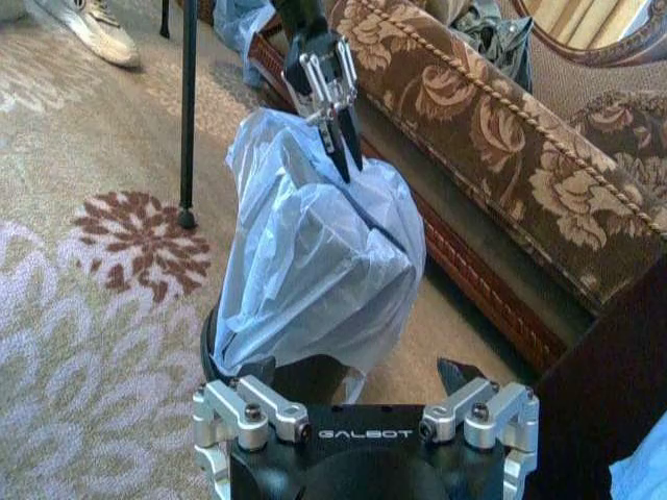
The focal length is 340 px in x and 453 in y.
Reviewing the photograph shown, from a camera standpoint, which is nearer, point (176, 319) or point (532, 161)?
point (176, 319)

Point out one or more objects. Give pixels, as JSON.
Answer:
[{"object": "small black cylindrical trash bin", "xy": [297, 378]}]

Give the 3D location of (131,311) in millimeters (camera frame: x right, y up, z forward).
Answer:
(-296, -59, 485)

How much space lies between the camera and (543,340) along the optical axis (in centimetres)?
87.1

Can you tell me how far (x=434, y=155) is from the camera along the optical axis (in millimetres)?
873

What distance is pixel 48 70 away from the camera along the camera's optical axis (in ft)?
2.374

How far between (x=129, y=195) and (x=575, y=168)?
0.920 m

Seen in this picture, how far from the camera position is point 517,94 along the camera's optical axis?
80.6 cm

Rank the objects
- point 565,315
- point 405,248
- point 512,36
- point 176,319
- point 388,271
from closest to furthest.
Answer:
point 388,271
point 405,248
point 176,319
point 565,315
point 512,36

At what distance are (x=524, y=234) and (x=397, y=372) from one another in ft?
1.260

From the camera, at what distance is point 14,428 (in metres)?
0.338

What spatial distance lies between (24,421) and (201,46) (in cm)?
127.6

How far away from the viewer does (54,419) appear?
0.361 metres

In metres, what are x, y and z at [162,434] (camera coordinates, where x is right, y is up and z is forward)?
(-0.212, -0.161, 0.407)

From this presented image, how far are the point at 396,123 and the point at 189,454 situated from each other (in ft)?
2.544

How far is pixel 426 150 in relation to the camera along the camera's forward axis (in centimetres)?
88.3

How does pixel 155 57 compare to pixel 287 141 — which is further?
pixel 155 57

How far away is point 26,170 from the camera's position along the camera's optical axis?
0.537 meters
